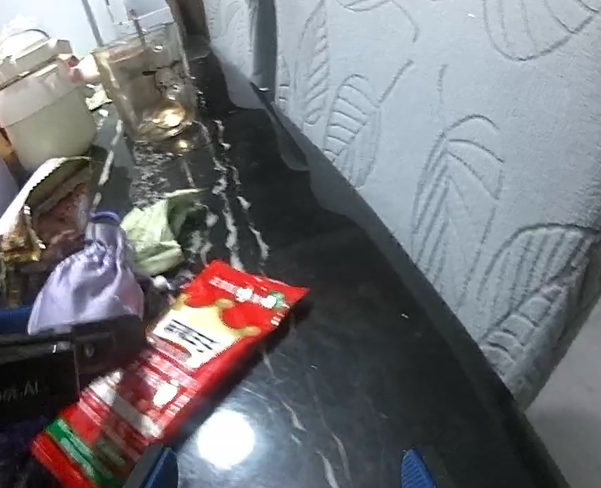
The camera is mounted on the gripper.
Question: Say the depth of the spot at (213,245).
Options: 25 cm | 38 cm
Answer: 25 cm

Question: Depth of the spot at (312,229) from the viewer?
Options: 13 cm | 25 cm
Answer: 25 cm

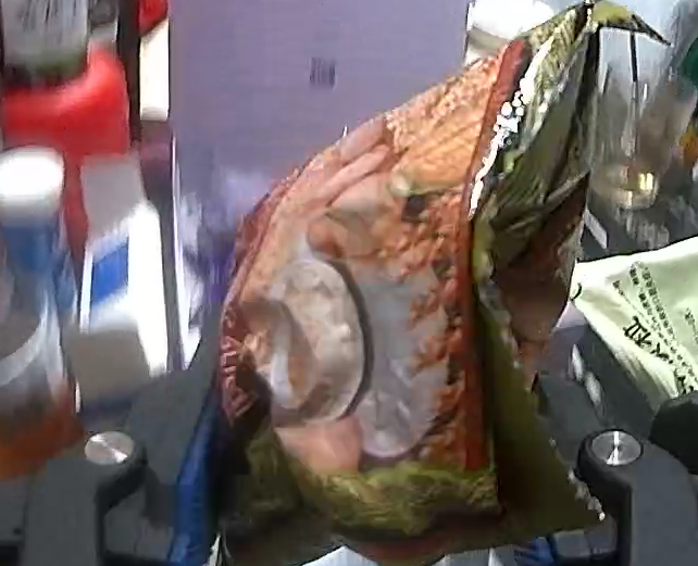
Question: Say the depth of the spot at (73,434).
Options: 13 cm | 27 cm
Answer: 27 cm

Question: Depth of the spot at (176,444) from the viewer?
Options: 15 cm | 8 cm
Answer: 8 cm

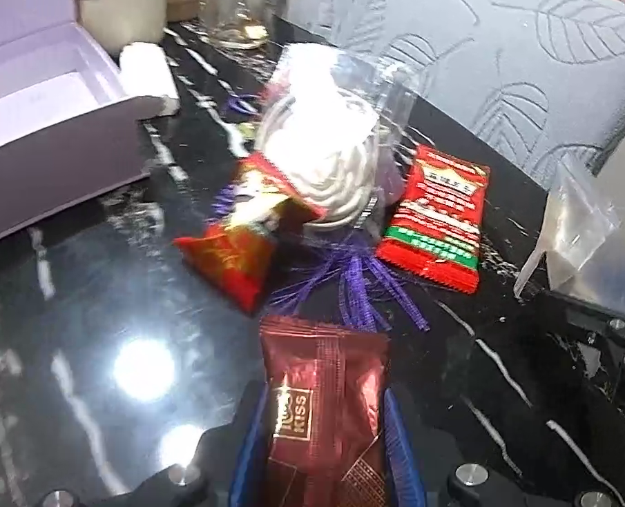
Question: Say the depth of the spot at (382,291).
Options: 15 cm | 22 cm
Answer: 22 cm

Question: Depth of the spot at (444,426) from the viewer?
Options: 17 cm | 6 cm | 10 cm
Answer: 17 cm

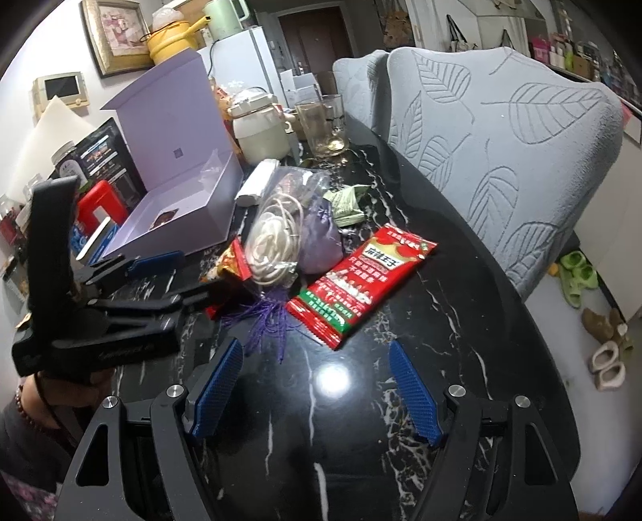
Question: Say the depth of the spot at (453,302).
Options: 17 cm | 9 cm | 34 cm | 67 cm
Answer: 17 cm

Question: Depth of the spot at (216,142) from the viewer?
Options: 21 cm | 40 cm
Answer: 40 cm

